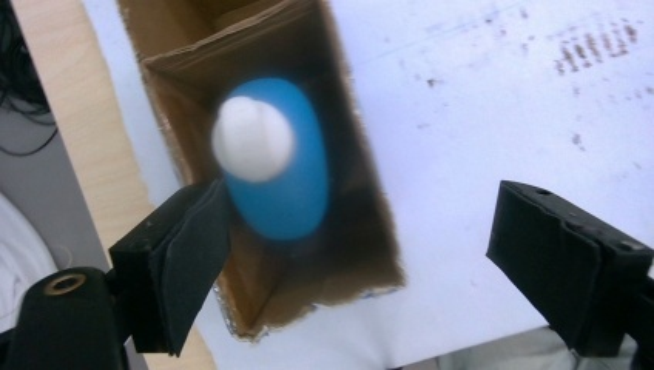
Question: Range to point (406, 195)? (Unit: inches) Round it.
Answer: Point (406, 195) sits about 13 in away.

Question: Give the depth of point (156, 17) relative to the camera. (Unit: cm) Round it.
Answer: Around 20 cm.

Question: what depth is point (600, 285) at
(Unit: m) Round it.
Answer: It's 0.06 m away.

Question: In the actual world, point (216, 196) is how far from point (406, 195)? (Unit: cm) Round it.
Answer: 26 cm

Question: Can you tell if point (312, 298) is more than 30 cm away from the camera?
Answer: No.

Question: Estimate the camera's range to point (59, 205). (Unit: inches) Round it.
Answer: About 42 in.

